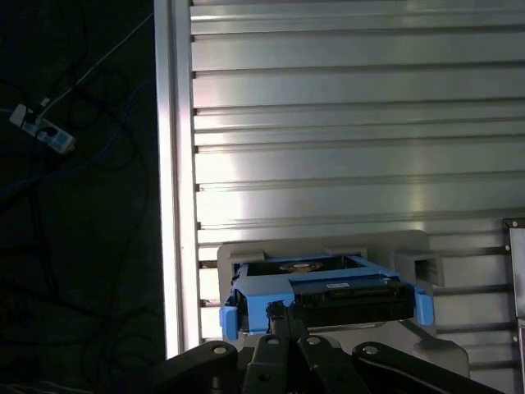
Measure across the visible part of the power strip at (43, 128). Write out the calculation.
Real size ≈ 7.0 cm
Edges: (37, 139), (48, 121)
Apparent size = √((48 − 37)² + (139 − 121)²) = 21 px
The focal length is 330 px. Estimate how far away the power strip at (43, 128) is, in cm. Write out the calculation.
Depth = focal length × real size ÷ apparent size = 330 × 7.0 ÷ 21 = 110.0 cm
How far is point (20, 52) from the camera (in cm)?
114.0
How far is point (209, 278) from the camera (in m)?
0.33
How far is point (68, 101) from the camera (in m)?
1.14
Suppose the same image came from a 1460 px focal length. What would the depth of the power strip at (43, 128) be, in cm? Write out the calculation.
Depth = focal length × real size ÷ apparent size = 1460 × 7.0 ÷ 21 = 486.7 cm
